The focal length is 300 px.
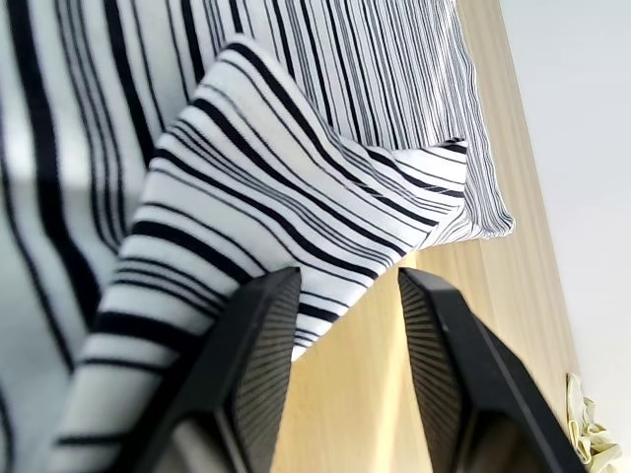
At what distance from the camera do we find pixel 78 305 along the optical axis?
0.07 m

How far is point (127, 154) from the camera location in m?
0.08

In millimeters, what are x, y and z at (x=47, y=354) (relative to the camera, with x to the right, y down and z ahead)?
(-62, 23, 68)

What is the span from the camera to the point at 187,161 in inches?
3.41

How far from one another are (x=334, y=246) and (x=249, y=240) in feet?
0.12

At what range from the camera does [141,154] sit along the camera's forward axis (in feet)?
0.27

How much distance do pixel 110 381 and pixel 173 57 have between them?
0.299 feet

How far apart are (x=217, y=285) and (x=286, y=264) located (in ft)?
0.08

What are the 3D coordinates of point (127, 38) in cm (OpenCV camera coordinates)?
(-5.5, -6.1, 8.4)

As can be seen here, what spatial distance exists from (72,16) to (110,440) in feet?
0.35

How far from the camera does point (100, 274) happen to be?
0.08 meters

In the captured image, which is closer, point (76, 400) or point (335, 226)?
point (76, 400)

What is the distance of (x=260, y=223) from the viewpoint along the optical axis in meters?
0.10

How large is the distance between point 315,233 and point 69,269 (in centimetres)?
7.3

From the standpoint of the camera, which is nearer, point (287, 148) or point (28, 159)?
point (28, 159)

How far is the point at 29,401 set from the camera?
6.4 centimetres

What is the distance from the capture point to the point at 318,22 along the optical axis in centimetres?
14.1

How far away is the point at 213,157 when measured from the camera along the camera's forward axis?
0.296 feet

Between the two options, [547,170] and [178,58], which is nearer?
[178,58]

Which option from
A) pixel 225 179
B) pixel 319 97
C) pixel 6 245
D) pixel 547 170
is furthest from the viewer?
pixel 547 170

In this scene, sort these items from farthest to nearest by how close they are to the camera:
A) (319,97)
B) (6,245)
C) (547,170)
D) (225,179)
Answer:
1. (547,170)
2. (319,97)
3. (225,179)
4. (6,245)

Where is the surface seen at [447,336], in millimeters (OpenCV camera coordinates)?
(26, 17, 63)

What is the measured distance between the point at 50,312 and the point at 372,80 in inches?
6.81
